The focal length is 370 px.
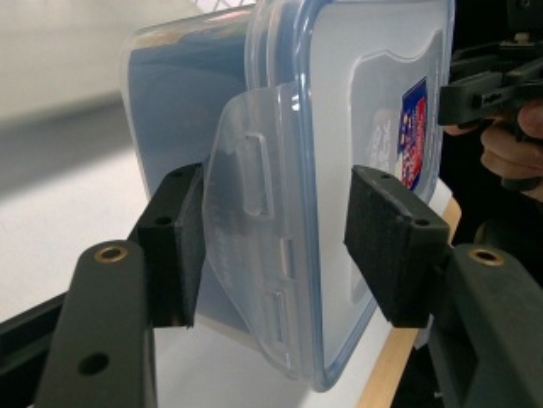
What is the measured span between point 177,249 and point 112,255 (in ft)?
0.044

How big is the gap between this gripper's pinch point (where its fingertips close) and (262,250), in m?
0.018

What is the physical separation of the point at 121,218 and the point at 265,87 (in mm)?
158

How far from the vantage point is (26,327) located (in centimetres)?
6.6

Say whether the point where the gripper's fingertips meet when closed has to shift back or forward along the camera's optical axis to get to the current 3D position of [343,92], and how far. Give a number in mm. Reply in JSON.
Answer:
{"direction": "forward", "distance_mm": 34}

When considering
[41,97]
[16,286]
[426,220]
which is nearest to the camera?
[426,220]

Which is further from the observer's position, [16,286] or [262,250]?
[16,286]

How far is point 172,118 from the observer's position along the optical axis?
13.4cm

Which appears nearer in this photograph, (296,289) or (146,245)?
(146,245)

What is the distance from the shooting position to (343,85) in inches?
5.69

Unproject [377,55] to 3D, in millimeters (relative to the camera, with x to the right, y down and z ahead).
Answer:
(48, -68, 170)

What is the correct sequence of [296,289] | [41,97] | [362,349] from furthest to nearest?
[362,349] → [41,97] → [296,289]

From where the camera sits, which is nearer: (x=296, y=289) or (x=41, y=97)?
(x=296, y=289)

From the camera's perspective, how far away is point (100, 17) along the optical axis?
309mm

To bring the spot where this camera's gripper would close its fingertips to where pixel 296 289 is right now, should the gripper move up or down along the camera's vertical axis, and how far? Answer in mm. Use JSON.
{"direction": "down", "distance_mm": 26}

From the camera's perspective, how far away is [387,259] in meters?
0.089

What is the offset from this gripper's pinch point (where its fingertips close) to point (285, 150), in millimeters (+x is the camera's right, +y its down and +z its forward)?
(0, -17, -11)

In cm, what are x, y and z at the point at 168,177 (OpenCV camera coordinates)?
(-3.0, -0.8, 10.7)

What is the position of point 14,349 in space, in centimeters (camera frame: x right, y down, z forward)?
(-4.7, 2.6, 6.4)

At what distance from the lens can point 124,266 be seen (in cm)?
7.1

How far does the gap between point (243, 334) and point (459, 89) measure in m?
0.168

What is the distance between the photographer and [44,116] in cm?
22.4

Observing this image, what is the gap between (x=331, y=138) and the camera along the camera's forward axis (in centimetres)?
14.0

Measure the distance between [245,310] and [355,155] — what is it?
3.25 inches

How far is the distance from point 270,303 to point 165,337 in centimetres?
9.0

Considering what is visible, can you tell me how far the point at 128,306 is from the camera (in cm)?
6.0

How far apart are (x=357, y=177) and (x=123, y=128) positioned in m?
0.209
